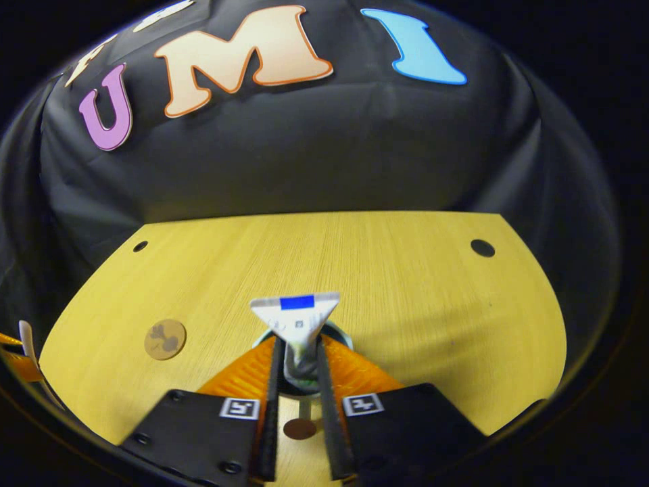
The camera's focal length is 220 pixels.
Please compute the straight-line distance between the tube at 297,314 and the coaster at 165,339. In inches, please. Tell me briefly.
Close to 11.1 inches.

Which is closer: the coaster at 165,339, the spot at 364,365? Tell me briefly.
The spot at 364,365, it seems.

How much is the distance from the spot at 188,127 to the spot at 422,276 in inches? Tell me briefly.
Straight line: 22.7 inches.

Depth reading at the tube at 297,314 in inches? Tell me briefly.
Around 4.3 inches.

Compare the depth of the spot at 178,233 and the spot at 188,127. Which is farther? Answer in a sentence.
The spot at 178,233 is the farther one.

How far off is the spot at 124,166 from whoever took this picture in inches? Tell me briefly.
Approximately 15.1 inches.

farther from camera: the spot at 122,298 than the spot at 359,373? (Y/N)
Y.

